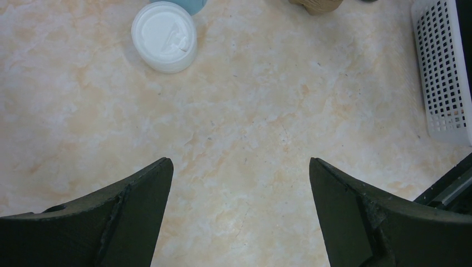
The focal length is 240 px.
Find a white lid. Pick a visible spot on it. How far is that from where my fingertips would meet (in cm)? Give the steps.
Where the fingertips would meet: pixel (240, 164), depth ≈ 14.9 cm
White lid: pixel (162, 30), depth ≈ 35.1 cm
Ahead = object depth − fingertip depth = 35.1 − 14.9 = 20.2 cm
Right of the fingertips ≈ -11.3 cm
Down from the fingertips ≈ -17.1 cm
Distance = √(ahead² + right² + down²) = √(20.2² + (-11.3)² + (-17.1)²) = 28.8 cm
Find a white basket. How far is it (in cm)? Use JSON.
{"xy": [446, 93], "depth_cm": 39.8}
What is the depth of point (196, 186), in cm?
38.1
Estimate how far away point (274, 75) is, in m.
0.424
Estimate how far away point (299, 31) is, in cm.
44.1
